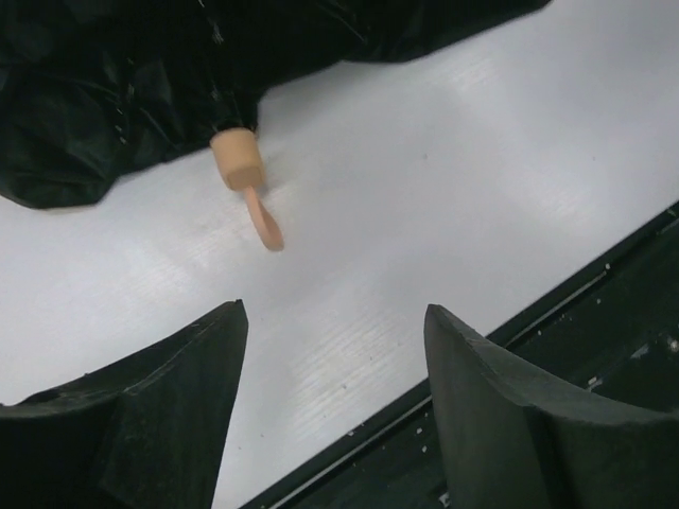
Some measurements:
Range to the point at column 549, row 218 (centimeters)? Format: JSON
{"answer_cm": 37}

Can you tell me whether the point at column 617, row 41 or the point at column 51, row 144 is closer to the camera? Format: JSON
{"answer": "point at column 51, row 144"}

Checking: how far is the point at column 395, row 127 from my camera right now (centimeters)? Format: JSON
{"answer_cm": 36}

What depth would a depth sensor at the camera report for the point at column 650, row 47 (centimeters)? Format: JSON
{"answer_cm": 38}

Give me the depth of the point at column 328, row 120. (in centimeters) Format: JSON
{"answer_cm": 35}

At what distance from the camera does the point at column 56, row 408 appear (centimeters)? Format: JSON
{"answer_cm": 7}

